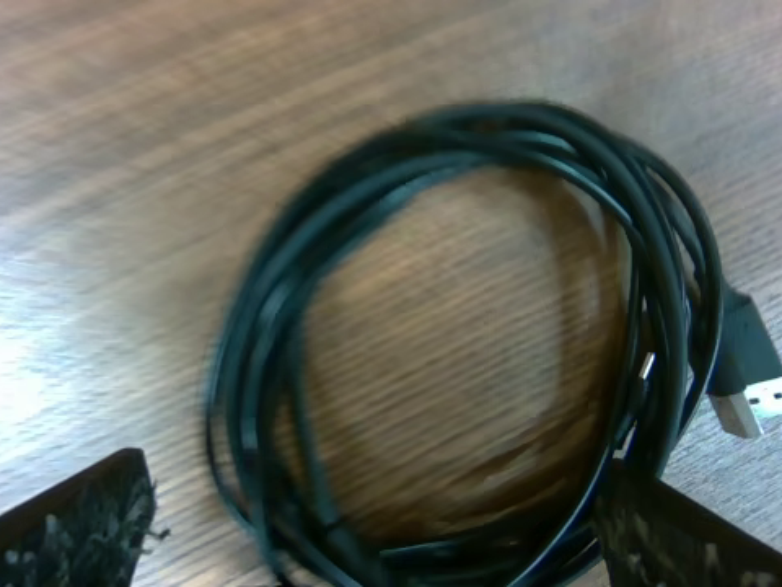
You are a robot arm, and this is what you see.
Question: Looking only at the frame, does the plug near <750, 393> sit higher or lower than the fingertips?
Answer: In the frame, the plug near <750, 393> appears higher than the fingertips.

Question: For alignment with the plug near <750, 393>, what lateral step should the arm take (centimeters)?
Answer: Probably 10.0 centimeters right.

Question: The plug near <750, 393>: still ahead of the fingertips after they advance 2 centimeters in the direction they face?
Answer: Yes

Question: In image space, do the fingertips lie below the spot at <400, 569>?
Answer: No.

